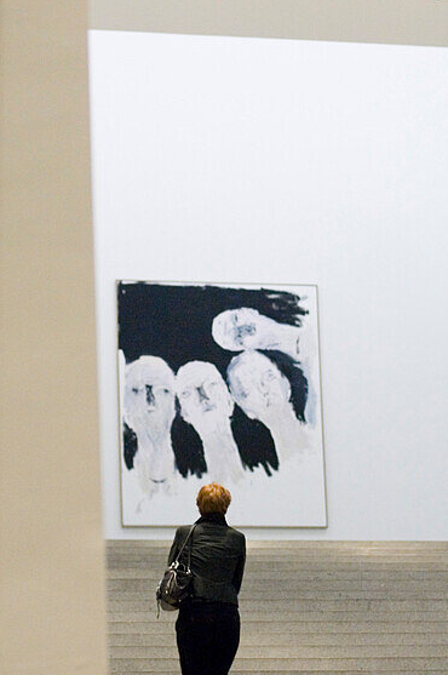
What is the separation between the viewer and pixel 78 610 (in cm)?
184

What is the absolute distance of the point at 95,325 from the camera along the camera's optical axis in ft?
6.18

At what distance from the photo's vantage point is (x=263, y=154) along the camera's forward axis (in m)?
16.2

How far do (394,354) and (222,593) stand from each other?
7.34m

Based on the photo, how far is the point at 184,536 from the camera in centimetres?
928

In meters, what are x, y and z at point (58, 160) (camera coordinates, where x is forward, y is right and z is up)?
(1.89, -0.20, 0.22)

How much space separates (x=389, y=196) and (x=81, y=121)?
48.1ft

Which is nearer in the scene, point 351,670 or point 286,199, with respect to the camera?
point 351,670

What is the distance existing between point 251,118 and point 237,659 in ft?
20.3

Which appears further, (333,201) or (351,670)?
(333,201)

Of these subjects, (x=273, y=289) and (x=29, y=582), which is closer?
(x=29, y=582)

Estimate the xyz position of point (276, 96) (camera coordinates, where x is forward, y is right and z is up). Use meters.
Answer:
(16.35, 0.56, 2.58)

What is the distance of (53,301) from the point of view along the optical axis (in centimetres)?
187

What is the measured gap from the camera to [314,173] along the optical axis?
1626 centimetres

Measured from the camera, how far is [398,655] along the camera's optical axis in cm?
1279

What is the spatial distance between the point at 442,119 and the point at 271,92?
1919 millimetres

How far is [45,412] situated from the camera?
1.86m

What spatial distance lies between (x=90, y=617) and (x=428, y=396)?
1445 centimetres

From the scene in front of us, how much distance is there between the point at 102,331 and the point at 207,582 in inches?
245

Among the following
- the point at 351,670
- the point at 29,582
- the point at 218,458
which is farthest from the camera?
the point at 218,458

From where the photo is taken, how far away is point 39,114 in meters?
1.91

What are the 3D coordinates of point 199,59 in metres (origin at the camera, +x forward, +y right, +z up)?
(16.23, -0.27, 2.94)

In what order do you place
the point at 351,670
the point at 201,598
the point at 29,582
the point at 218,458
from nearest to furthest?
the point at 29,582 → the point at 201,598 → the point at 351,670 → the point at 218,458
